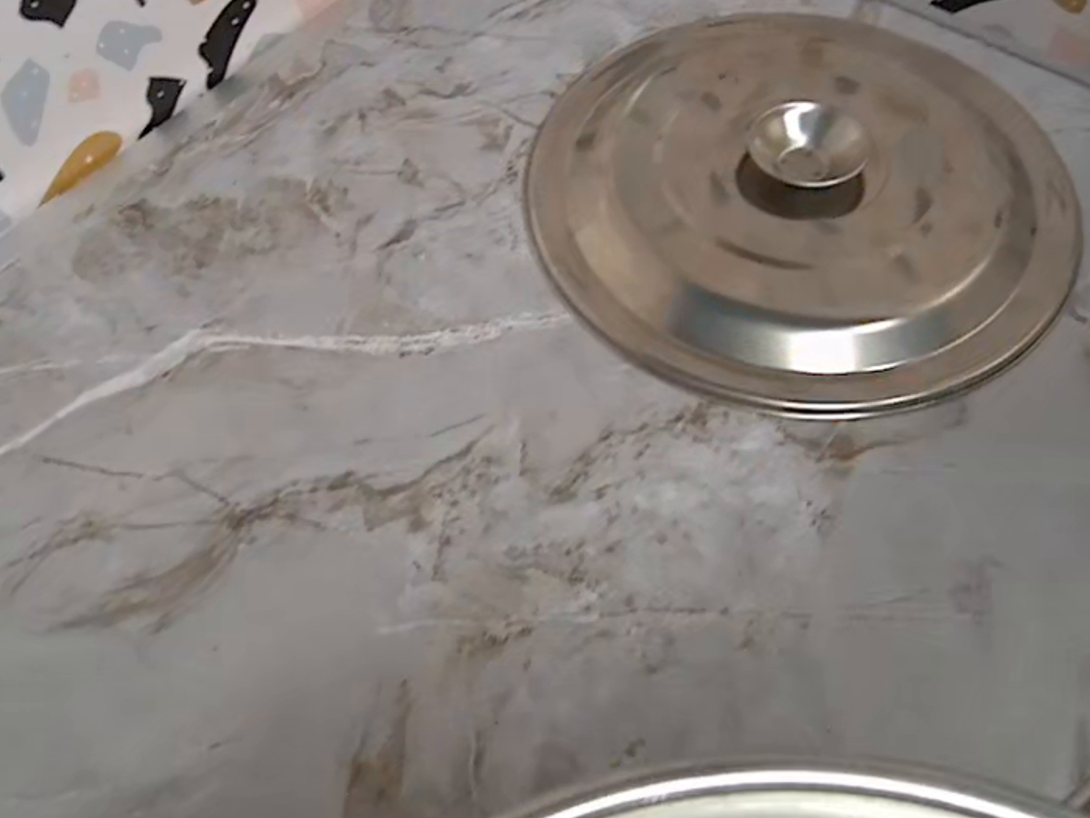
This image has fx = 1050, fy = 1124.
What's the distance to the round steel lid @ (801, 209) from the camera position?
482 mm from the camera.
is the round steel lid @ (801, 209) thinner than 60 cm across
yes
